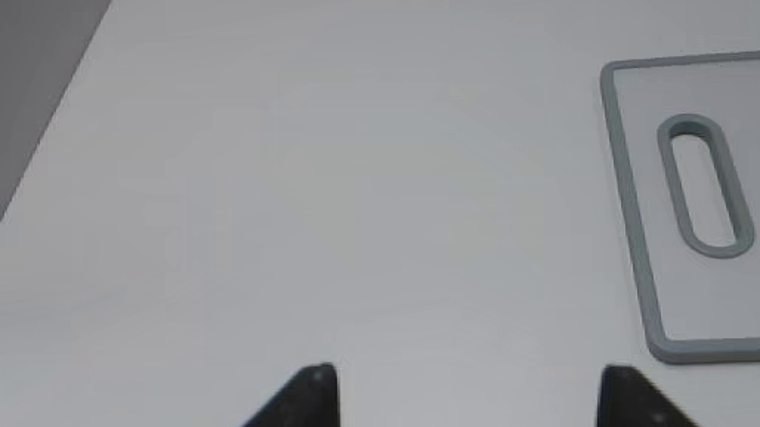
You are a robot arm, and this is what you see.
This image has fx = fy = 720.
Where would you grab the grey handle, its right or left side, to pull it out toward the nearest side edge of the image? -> Right
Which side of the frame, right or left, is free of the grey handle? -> Left
